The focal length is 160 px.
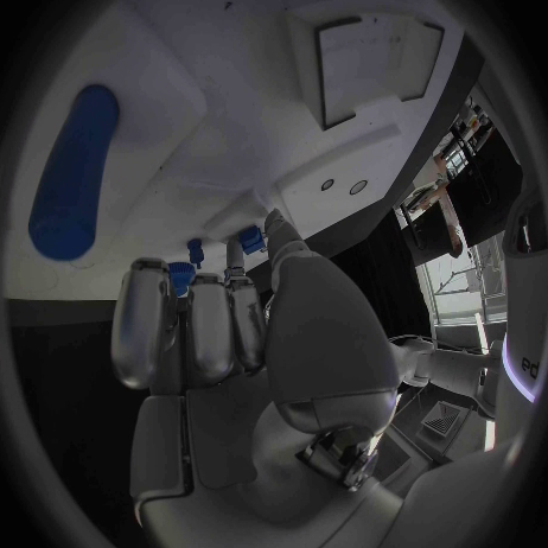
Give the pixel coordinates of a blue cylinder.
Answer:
(71,170)

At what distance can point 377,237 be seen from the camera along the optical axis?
1312mm

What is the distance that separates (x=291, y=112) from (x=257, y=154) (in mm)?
28

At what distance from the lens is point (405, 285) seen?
1154 mm

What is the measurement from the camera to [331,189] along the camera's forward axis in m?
0.137

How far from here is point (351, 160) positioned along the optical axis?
4.24 inches

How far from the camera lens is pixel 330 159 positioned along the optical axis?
104 mm

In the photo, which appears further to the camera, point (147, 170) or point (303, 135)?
point (303, 135)

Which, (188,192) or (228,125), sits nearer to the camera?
(228,125)

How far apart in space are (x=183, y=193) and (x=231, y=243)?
65mm

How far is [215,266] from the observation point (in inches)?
8.26

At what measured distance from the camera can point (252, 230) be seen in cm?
14.4

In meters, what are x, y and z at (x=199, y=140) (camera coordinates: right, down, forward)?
(-0.035, -0.052, 0.061)

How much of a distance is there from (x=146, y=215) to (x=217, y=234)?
0.197 ft

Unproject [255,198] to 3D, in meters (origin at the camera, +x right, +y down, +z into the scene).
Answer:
(-0.014, -0.045, 0.114)

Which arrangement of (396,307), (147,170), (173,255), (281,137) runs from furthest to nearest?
(396,307), (173,255), (281,137), (147,170)

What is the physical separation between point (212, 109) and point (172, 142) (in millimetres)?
22

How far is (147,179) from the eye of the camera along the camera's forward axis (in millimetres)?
50
